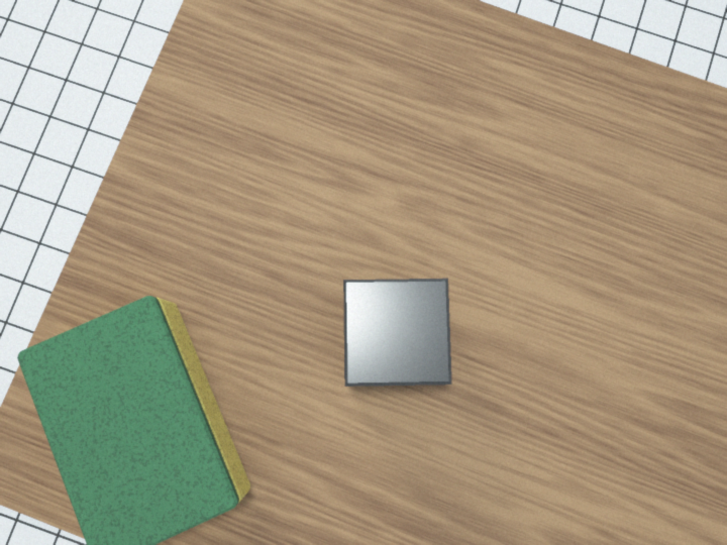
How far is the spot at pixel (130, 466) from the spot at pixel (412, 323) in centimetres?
12 cm

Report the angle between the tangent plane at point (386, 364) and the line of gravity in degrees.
90°

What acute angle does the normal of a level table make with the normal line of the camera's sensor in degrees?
8°

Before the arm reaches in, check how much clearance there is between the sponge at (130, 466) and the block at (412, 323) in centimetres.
5 cm

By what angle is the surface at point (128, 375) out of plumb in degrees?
90°

